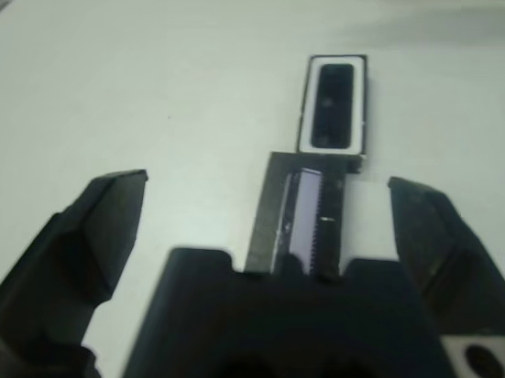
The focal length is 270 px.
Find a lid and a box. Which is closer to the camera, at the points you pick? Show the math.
Lid: pixel (303, 222), depth ≈ 16.5 cm
Box: pixel (312, 106), depth ≈ 21.4 cm
Depths: 16.5 < 21.4
Closer: lid
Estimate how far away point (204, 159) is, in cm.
23.3
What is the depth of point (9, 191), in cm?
24.7
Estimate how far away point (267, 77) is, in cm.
26.8
